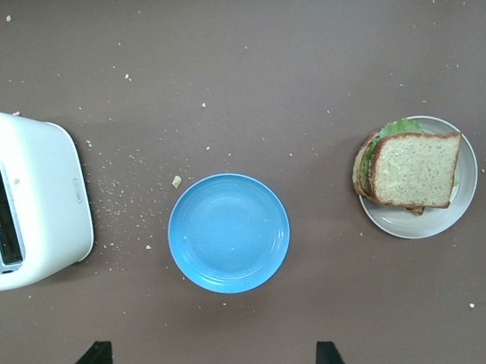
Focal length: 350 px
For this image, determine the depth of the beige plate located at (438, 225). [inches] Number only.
22.7
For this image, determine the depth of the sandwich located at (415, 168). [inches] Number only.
19.6
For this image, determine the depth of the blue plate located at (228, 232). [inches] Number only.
22.9
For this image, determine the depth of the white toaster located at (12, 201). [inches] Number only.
16.1
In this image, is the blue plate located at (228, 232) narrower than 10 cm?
No
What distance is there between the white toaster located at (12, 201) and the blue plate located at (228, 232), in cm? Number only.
31.0
